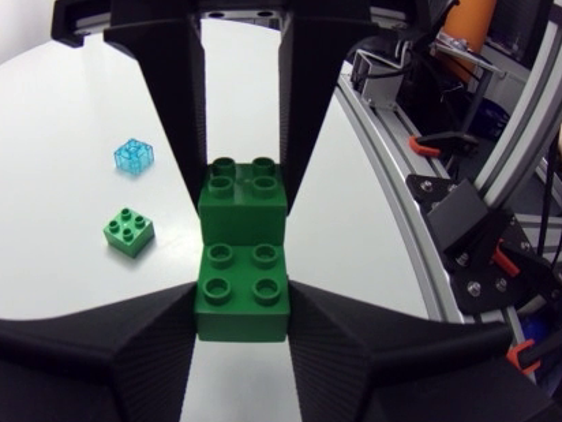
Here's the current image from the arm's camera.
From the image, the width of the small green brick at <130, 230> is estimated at 4 cm.
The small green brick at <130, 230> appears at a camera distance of 24 cm.
